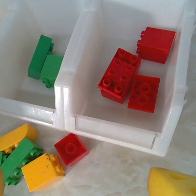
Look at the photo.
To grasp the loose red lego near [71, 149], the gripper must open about 32 mm.
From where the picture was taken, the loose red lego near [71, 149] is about 242 mm away.
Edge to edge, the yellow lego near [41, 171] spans 50 mm.
